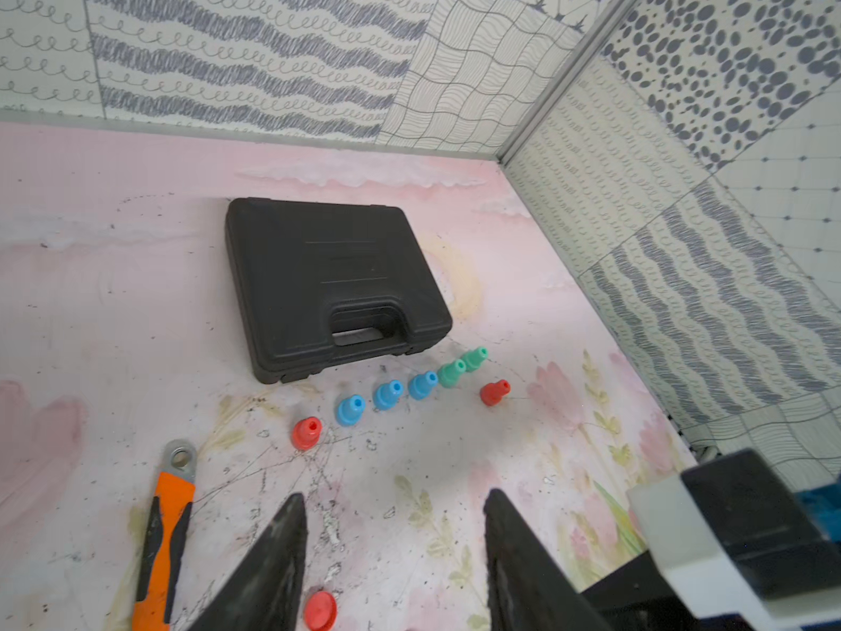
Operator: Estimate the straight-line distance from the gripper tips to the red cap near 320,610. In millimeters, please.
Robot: Distance is 277 mm.
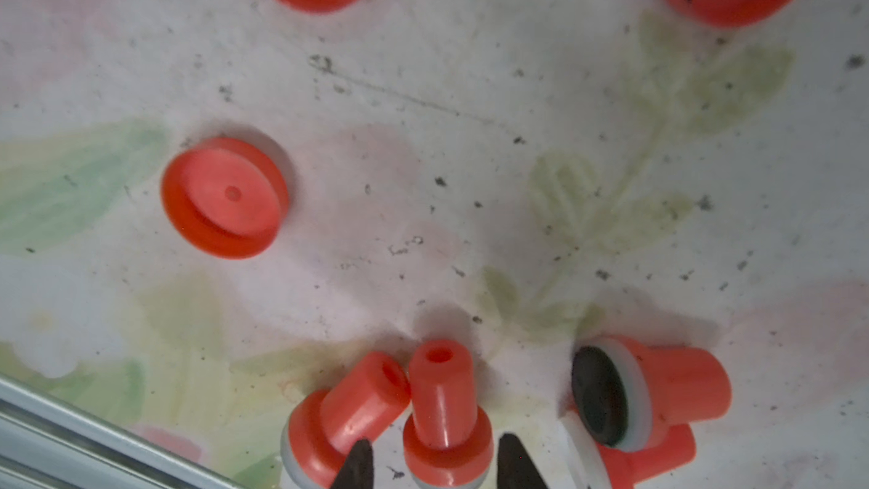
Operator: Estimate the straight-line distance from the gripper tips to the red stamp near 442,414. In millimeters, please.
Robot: Distance is 14 mm.
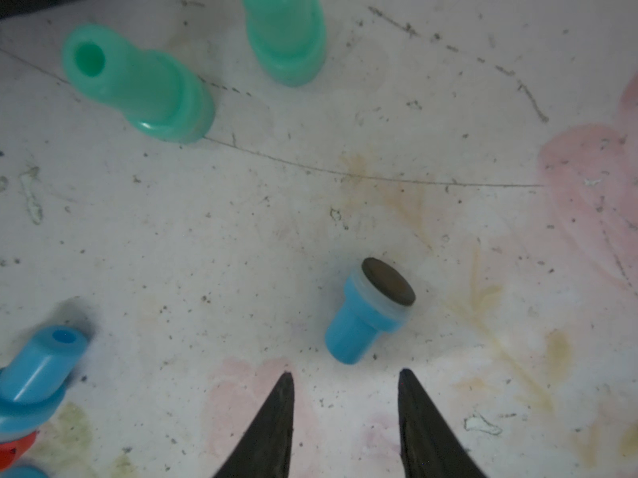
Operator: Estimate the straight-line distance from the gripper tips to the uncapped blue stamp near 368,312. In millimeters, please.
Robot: Distance is 27 mm.
